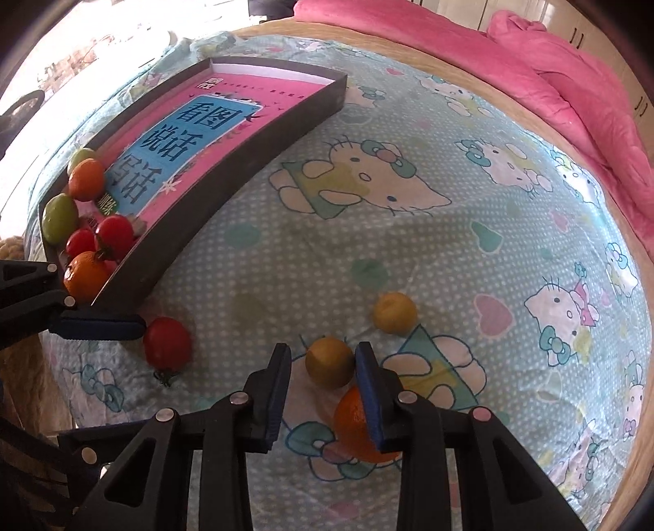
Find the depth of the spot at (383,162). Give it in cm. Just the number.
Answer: 18
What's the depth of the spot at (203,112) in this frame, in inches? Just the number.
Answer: 8
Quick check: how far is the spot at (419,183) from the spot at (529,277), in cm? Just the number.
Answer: 12
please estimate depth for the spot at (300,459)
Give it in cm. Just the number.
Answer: 11
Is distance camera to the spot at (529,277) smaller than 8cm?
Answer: no
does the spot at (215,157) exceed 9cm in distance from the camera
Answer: yes
